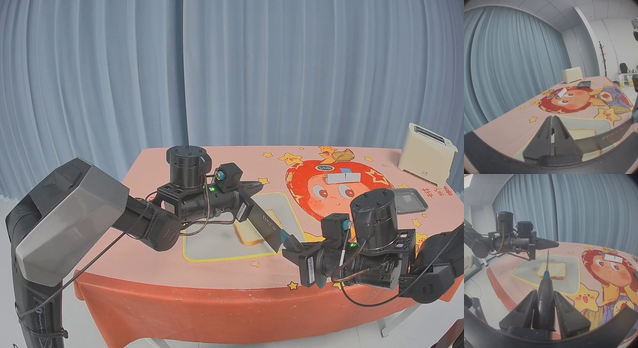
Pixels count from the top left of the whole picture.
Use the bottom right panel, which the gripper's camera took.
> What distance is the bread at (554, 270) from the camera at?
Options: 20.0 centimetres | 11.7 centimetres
20.0 centimetres
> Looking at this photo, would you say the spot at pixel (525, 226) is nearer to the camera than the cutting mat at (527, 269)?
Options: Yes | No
Yes
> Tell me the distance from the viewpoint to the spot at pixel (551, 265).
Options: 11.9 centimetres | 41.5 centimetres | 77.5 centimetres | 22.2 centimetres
22.2 centimetres
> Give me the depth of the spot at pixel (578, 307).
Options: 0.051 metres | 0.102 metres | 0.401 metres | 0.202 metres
0.102 metres
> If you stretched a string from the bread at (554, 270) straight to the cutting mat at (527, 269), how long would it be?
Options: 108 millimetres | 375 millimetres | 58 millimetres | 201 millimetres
108 millimetres
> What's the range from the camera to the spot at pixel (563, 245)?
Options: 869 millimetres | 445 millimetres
445 millimetres
